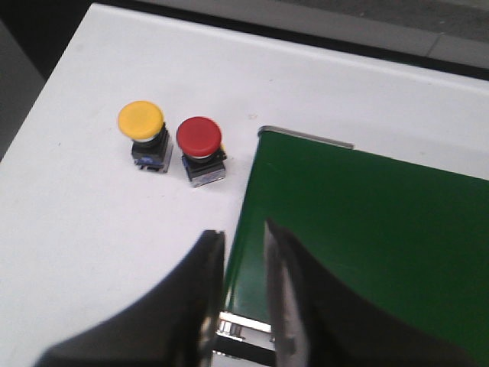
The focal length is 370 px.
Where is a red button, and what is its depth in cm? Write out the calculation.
Position in the image: (199, 137)
Edges: (176, 136), (221, 136)
Span in pixels = 221 - 176 = 45 px
Actual span: about 3.7 cm
Depth = focal length * actual span / span in pixels = 370 * 3.7 / 45 = 30.4 cm
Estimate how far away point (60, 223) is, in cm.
35.3
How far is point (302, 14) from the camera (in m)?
0.422
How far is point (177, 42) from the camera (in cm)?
44.9
